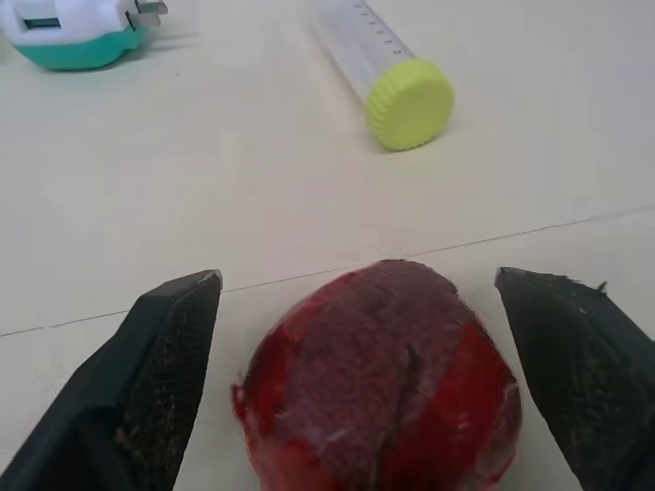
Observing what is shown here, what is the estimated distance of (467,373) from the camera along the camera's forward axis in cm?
7.0

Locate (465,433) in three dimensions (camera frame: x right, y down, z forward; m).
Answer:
(0.022, 0.030, 0.065)

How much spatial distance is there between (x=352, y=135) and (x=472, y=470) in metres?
0.155

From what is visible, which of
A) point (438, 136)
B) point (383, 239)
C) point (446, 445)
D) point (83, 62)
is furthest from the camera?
point (83, 62)

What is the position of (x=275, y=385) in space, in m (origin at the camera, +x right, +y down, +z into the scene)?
(-0.009, 0.024, 0.070)

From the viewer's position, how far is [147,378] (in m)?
0.062

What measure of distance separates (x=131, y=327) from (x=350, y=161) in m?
0.135

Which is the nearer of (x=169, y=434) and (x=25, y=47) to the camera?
(x=169, y=434)

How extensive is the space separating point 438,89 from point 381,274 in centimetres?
10.5

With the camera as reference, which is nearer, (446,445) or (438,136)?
(446,445)

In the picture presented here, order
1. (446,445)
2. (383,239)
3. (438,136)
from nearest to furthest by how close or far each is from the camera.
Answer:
(446,445) < (383,239) < (438,136)

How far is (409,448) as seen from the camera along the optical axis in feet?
0.206

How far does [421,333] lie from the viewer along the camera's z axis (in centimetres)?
7.4

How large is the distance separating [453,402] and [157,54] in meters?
0.269

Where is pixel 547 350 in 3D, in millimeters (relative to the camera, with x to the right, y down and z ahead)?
(43, 20, 80)

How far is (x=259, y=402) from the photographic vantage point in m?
0.071

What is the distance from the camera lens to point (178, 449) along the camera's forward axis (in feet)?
0.234

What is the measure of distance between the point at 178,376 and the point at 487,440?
55 mm

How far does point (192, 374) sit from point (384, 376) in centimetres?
3.8

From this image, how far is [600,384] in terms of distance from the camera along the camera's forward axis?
6.4 centimetres

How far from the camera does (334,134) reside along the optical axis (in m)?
0.192

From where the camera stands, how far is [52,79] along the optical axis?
249 millimetres
